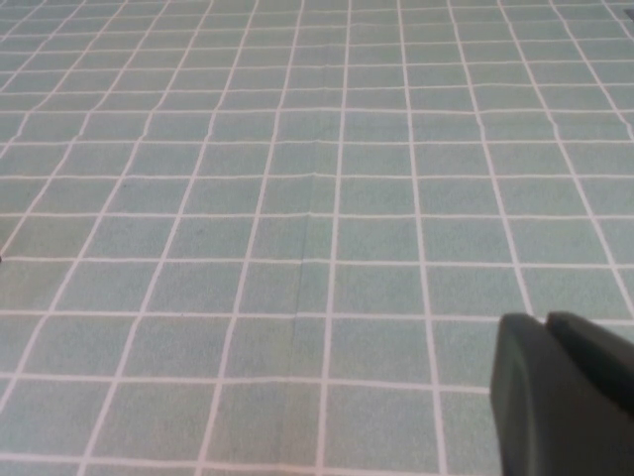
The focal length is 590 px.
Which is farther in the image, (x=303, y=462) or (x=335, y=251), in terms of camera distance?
(x=335, y=251)

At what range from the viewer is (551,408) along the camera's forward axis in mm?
84

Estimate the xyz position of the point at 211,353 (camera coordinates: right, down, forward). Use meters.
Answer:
(-0.046, 0.052, 0.283)

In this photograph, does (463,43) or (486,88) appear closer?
(486,88)

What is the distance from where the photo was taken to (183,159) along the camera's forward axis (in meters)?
0.413

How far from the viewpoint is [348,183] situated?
1.245ft

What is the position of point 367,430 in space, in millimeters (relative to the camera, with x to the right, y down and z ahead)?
(24, 77, 248)

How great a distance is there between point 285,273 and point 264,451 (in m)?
0.104

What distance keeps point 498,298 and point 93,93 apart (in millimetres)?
368

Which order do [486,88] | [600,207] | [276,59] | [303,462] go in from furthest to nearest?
[276,59], [486,88], [600,207], [303,462]

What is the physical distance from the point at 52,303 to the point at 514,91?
35.8 cm

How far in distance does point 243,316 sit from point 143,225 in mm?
102

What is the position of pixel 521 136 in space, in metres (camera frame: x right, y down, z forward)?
(0.146, -0.074, 0.411)

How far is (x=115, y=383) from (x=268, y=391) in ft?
0.233

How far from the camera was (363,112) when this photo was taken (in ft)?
1.468

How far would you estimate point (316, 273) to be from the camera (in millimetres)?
320

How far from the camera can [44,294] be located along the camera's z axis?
0.319 metres

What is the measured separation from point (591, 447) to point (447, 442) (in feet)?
0.584

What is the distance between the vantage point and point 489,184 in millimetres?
371

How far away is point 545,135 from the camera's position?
0.411 meters

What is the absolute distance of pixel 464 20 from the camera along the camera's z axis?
1.864 ft

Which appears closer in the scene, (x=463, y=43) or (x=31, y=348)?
(x=31, y=348)

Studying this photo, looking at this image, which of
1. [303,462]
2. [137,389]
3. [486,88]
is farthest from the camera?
[486,88]
